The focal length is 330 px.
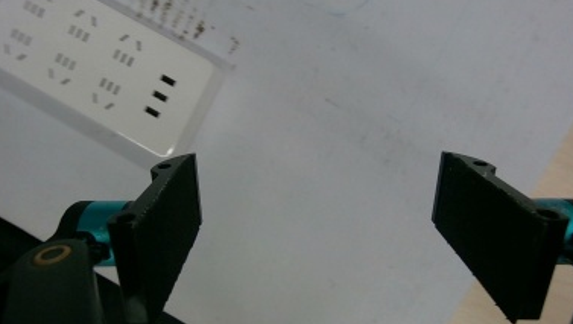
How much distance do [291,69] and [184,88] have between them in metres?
0.089

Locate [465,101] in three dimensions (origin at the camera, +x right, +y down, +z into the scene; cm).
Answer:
(14.8, -5.0, 27.3)

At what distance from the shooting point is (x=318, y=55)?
277 millimetres

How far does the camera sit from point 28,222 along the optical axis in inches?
11.94

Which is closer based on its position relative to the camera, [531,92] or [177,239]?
[177,239]

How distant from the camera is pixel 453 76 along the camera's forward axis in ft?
0.892

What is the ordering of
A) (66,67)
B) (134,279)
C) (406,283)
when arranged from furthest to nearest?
1. (406,283)
2. (66,67)
3. (134,279)

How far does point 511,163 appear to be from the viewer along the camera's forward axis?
0.902ft

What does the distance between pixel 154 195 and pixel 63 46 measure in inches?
10.02

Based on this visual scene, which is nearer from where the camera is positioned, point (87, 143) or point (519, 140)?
point (519, 140)

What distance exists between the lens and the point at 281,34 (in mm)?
277

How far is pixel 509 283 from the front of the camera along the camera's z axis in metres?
0.077

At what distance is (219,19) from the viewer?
0.914 ft

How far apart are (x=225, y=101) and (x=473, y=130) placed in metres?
0.210

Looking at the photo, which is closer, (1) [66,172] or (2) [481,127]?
(2) [481,127]

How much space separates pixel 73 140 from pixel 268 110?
17.9 cm

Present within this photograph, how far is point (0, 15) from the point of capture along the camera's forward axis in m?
0.259

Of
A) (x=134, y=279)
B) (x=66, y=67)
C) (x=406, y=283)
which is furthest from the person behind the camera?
(x=406, y=283)

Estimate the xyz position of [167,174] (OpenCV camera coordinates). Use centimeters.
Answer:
(-3.2, 0.3, 8.9)

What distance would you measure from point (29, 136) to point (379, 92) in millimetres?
315

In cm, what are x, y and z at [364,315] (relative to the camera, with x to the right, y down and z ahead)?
(6.8, 13.5, 29.4)

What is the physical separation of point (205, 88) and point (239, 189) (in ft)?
0.296

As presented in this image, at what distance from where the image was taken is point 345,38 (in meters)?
0.274
